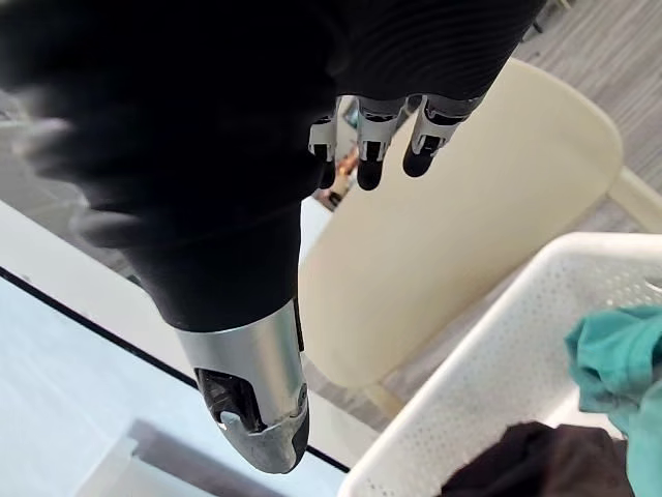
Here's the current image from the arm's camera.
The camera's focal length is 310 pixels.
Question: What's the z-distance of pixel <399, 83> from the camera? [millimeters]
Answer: 73mm

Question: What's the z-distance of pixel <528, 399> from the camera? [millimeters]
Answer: 323mm

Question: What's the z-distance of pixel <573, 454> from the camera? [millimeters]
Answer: 167mm

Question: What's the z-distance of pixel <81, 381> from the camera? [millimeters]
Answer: 461mm

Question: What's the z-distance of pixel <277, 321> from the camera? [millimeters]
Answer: 66mm

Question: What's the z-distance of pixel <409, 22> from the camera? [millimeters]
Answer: 54mm

